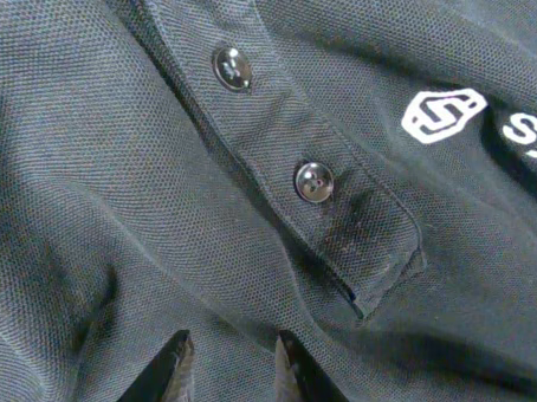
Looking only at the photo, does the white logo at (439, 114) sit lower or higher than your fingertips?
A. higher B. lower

A

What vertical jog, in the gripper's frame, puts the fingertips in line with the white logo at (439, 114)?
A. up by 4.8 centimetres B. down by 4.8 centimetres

A

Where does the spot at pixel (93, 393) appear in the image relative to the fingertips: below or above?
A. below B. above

A

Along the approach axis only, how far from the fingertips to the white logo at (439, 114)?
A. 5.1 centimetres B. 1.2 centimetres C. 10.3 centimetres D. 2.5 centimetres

A

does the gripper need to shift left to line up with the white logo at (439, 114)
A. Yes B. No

B

